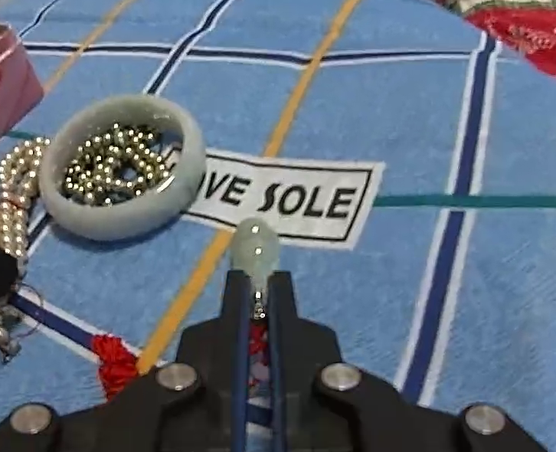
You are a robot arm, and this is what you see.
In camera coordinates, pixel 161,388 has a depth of 0.08 meters.
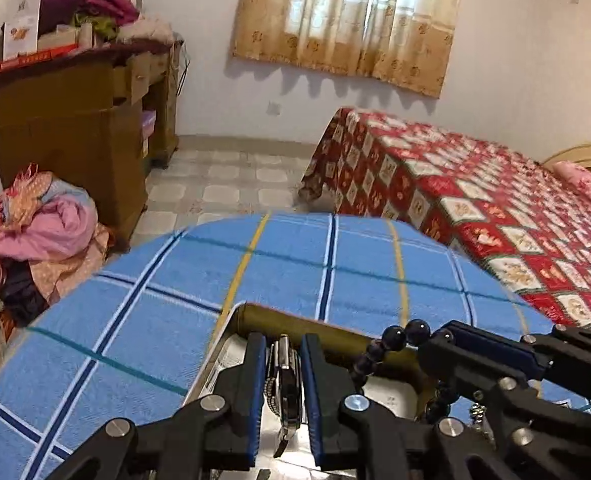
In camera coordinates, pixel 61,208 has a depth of 0.81 meters.
